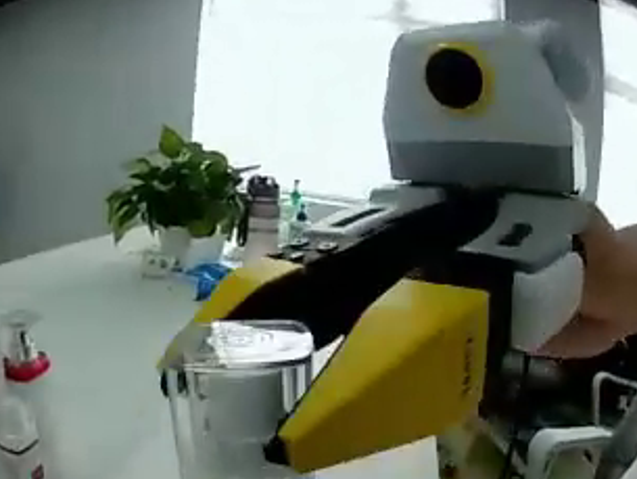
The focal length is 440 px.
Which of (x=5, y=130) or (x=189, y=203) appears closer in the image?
(x=189, y=203)

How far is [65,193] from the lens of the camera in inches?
103.20

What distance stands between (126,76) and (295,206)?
185.8 centimetres

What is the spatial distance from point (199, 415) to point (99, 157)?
114.33 inches

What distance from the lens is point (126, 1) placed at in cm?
244.2

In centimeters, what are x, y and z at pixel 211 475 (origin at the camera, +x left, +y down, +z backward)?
(1.9, 4.4, -7.3)

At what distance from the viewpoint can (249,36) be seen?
2445mm

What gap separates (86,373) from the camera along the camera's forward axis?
20.48 inches

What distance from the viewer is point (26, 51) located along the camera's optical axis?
2521 mm

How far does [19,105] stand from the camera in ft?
8.43

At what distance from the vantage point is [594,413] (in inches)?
51.15

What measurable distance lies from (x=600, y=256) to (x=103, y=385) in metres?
0.55

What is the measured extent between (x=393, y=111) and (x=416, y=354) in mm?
121

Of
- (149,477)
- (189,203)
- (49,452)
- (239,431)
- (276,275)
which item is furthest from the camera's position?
(189,203)

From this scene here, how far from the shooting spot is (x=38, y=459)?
257 millimetres

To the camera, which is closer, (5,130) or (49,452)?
(49,452)

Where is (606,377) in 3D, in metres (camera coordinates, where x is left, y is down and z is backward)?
(-1.075, 0.395, -1.312)
